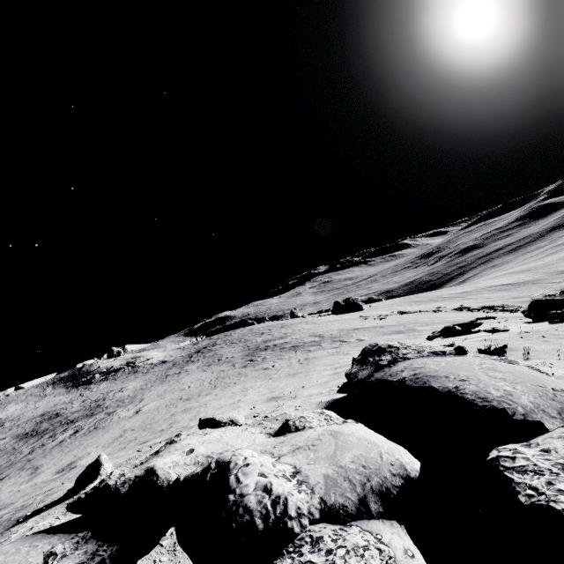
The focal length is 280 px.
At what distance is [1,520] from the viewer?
4.35 m

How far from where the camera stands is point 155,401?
18.7 meters

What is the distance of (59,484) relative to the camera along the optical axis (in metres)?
5.88

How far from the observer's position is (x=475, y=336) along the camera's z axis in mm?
9383

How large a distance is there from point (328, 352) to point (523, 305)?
26.0m

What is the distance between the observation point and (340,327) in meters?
27.4

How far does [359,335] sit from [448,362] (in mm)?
17971

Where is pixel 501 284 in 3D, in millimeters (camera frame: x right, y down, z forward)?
(37644, 377, 48281)

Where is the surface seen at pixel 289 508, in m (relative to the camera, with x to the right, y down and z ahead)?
(0.03, 0.95, 1.18)

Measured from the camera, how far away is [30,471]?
1134 cm

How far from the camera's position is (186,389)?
62.7 ft

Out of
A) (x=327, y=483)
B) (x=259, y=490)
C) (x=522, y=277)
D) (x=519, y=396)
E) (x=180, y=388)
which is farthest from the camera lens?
(x=522, y=277)

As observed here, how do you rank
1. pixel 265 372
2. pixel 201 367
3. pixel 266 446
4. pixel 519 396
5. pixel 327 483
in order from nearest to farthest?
pixel 327 483, pixel 266 446, pixel 519 396, pixel 265 372, pixel 201 367

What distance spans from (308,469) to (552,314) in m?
10.5

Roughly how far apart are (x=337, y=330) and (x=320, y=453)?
2506cm

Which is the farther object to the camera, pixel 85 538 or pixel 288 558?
pixel 85 538

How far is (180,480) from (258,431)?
0.81m

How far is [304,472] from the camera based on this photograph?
56.6 inches

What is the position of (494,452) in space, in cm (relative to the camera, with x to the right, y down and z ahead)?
(114, 91, 151)

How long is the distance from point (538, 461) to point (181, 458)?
6.13 feet

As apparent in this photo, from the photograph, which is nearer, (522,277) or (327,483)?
(327,483)

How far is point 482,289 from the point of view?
47.4m

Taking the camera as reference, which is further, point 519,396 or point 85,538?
point 519,396
